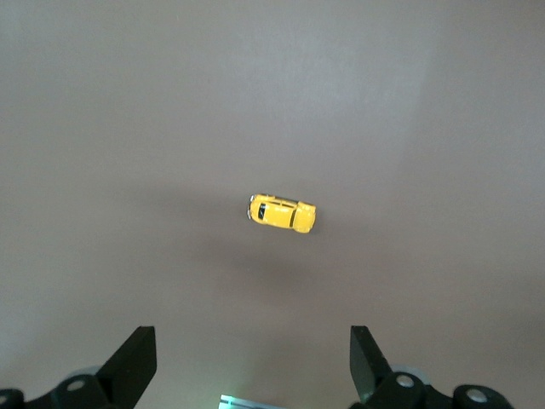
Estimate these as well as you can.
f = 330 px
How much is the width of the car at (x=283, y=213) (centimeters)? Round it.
5
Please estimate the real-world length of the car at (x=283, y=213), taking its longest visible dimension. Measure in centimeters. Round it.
11
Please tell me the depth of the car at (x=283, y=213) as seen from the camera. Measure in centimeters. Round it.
51
